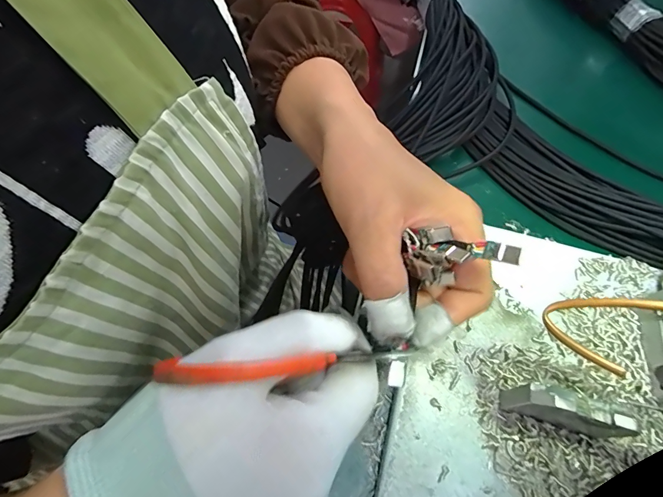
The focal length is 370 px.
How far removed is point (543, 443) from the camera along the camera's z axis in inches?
7.72

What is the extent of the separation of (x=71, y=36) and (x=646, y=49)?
0.49 meters

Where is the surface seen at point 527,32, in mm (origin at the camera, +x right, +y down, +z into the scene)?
(253, -279, 480)

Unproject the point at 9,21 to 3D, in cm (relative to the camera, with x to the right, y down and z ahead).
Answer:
(-9.8, -6.9, 11.3)

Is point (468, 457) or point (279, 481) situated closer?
point (279, 481)

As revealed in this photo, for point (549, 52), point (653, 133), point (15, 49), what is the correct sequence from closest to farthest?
point (15, 49), point (653, 133), point (549, 52)

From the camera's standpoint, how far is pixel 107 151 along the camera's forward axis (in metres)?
0.13

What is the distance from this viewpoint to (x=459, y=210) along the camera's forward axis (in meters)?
0.18

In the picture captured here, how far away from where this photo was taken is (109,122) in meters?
0.13

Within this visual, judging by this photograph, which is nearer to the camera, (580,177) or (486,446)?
(486,446)

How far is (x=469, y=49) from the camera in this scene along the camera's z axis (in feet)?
1.13

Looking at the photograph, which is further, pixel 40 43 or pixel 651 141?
pixel 651 141

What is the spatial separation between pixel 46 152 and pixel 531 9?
0.56 meters

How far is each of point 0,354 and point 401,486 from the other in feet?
0.60

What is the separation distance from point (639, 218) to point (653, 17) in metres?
0.24

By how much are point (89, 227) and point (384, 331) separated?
123mm

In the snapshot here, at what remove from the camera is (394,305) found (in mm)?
162

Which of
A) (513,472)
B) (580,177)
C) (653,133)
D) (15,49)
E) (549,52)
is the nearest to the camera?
(15,49)

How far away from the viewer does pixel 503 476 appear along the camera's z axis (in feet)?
0.64

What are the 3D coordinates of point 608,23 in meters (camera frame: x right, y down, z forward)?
(0.294, -0.239, 0.395)

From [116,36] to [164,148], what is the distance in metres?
0.04

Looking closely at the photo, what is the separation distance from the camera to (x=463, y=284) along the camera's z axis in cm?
18.0

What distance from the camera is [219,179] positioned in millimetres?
167
